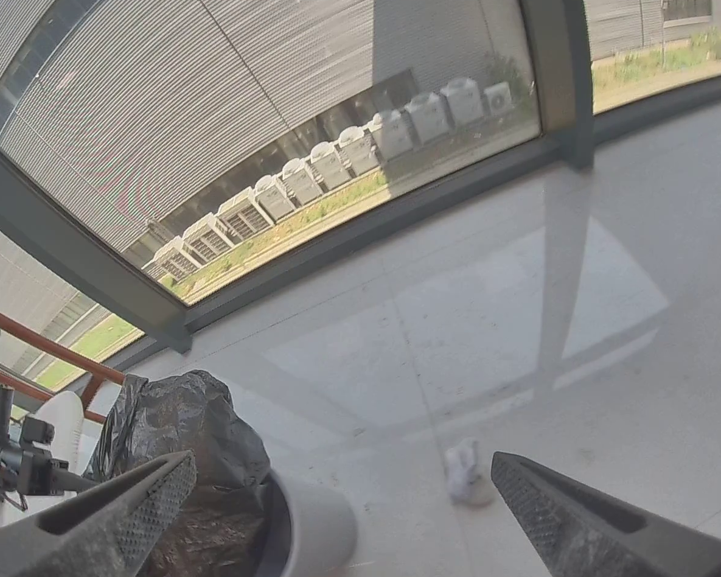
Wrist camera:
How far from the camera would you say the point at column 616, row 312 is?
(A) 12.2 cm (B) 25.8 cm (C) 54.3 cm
C
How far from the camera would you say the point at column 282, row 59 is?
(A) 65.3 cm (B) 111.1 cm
A
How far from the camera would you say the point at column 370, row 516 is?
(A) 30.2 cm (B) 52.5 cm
B
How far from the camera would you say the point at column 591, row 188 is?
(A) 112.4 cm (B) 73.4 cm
B
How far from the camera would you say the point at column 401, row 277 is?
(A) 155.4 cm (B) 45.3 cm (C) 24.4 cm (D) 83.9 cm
D
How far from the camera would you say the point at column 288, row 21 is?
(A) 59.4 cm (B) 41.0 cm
A
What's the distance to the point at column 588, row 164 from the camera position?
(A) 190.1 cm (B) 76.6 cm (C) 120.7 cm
B
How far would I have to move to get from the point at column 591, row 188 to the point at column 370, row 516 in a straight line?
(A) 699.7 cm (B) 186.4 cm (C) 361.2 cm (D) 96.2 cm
D
